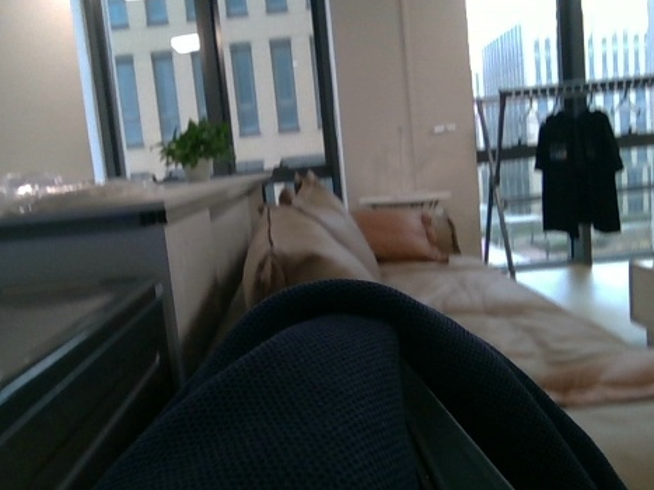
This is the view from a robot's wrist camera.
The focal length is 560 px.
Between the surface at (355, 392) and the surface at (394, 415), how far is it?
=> It's about 0.6 cm.
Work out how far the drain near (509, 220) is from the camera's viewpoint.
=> I can't tell, because I don't see any drain.
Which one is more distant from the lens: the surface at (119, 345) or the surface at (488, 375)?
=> It would be the surface at (119, 345).
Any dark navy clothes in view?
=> Yep.
